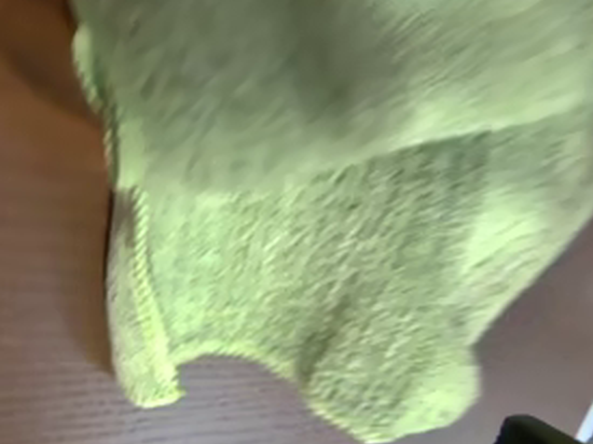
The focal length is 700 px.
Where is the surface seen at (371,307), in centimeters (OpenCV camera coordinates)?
(1.9, 2.3, 19.7)

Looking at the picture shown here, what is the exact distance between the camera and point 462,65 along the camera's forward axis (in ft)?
0.49

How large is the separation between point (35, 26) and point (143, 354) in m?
0.10

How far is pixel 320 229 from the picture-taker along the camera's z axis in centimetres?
19.0

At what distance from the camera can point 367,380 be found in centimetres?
20.3

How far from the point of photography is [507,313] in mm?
473

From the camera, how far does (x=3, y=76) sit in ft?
0.44

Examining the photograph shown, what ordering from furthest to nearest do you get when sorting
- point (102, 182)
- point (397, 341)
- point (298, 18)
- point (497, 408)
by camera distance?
point (497, 408)
point (397, 341)
point (102, 182)
point (298, 18)

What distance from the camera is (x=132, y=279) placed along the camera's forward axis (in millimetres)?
181

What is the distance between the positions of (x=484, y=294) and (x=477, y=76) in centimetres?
7.5

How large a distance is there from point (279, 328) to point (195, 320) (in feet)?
0.08

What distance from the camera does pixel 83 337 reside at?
0.18 metres

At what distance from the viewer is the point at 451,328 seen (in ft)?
0.67

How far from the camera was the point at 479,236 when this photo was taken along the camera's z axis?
0.643 ft

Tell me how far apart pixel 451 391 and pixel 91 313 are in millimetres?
104

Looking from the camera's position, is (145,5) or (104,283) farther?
(104,283)

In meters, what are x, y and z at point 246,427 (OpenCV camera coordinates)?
(-0.020, 0.080, 0.275)

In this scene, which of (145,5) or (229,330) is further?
(229,330)

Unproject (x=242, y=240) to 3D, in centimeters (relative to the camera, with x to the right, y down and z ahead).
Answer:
(-1.5, 0.5, 19.3)

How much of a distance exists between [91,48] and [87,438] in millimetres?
119

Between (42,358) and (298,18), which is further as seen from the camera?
(42,358)

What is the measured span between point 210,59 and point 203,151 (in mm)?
18

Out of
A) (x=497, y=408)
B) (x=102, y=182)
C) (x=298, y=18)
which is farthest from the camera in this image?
(x=497, y=408)
